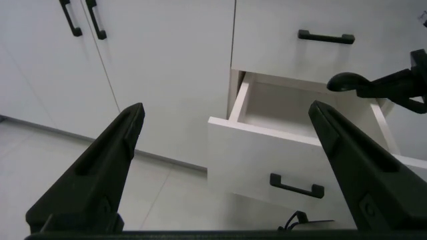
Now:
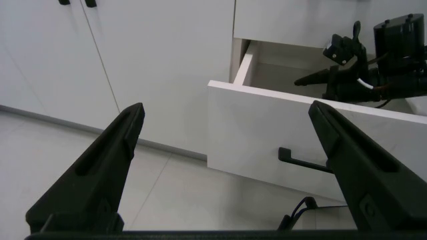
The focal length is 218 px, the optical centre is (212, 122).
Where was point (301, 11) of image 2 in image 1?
[292, 51]
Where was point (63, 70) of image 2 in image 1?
[73, 90]
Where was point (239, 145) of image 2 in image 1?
[236, 170]
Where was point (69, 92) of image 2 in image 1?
[78, 109]
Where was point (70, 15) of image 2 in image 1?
[82, 45]
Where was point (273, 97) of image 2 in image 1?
[264, 135]
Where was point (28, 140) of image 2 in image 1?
[38, 151]
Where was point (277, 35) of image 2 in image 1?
[270, 69]
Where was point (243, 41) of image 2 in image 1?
[240, 72]
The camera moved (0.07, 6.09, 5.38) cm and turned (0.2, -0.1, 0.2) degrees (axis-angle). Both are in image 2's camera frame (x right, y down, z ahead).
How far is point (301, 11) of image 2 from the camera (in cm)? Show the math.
In image 1: (292, 51)
Lens distortion: small
With the camera's turn undone = (292, 51) rotated by (-0.2, 0.1, -0.2) degrees = (292, 52)
Disparity in y = 52 - 11 = 41 px
Pixels from centre = 52 - 122 = -70 px
Depth = (focal length · move down - pixels from centre · move ahead) / disparity = (218 · 6.09 - (-70) · 5.38) / 41 = (1327.62 - (-376.6)) / 41 = 1704.22 / 41 = 41.6 cm
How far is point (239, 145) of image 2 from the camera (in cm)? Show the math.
In image 1: (236, 170)
Lens distortion: small
With the camera's turn undone = (236, 170) rotated by (-0.2, 0.1, -0.2) degrees = (237, 171)
Disparity in y = 171 - 145 = 26 px
Pixels from centre = 171 - 122 = 49 px
Depth = (focal length · move down - pixels from centre · move ahead) / disparity = (218 · 6.09 - 49 · 5.38) / 26 = (1327.62 - 263.62) / 26 = 1064 / 26 = 40.9 cm
